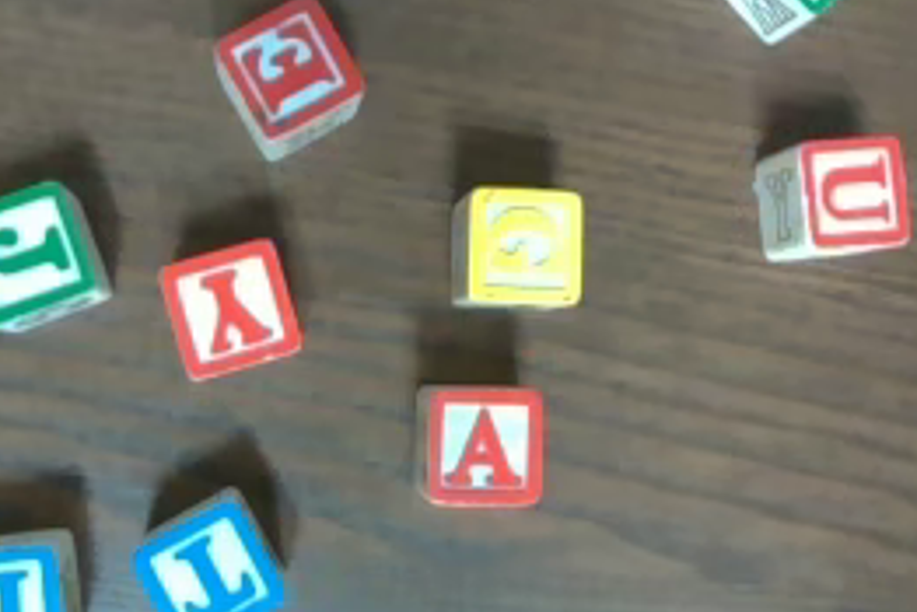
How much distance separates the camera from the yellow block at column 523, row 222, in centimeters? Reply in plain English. The distance from the camera to the yellow block at column 523, row 222 is 30.0cm.
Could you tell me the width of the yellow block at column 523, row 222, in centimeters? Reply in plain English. The yellow block at column 523, row 222 has a width of 3.1cm.
